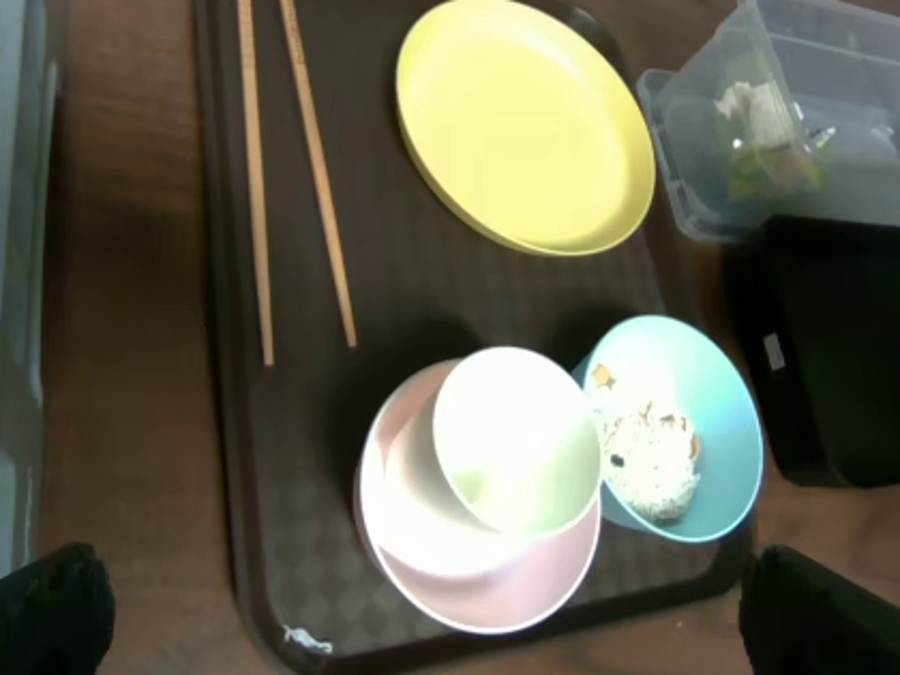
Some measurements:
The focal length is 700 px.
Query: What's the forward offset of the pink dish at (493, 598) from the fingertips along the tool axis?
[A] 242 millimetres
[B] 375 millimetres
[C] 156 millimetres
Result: C
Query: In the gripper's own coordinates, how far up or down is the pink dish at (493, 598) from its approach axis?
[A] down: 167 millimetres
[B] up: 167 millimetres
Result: A
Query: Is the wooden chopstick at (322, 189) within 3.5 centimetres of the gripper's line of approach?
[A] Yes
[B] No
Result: B
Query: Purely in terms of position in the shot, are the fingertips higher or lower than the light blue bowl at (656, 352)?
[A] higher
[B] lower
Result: B
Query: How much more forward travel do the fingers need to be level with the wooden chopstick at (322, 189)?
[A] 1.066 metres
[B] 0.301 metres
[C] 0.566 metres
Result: B
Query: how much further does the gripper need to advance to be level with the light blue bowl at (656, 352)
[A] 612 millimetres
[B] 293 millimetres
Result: B
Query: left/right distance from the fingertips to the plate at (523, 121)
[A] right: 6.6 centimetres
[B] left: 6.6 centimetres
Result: A
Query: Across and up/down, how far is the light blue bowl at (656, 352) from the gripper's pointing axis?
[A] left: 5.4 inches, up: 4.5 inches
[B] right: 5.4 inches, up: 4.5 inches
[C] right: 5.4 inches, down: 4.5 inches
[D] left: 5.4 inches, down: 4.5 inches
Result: C
